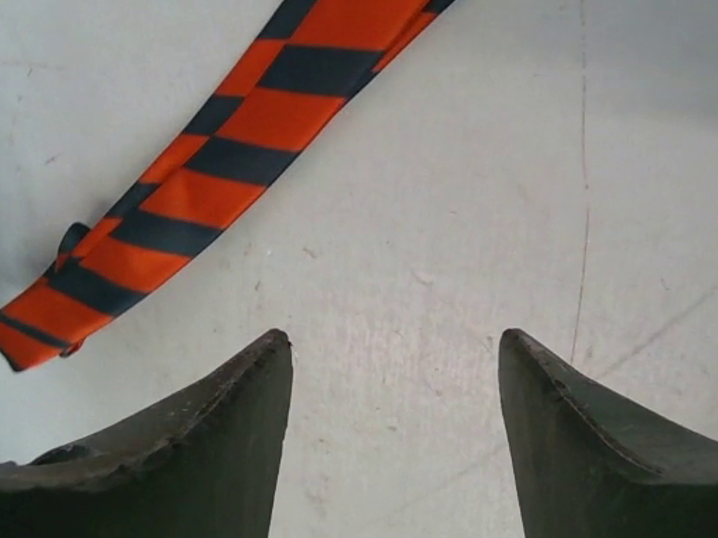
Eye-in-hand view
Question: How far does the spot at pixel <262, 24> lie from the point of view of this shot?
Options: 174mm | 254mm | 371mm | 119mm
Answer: 254mm

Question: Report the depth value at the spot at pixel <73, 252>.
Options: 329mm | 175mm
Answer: 329mm

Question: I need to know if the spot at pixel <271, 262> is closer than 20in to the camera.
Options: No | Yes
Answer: Yes

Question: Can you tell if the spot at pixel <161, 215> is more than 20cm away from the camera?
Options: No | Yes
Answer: Yes

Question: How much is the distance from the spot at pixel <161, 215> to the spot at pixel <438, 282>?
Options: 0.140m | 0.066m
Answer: 0.140m

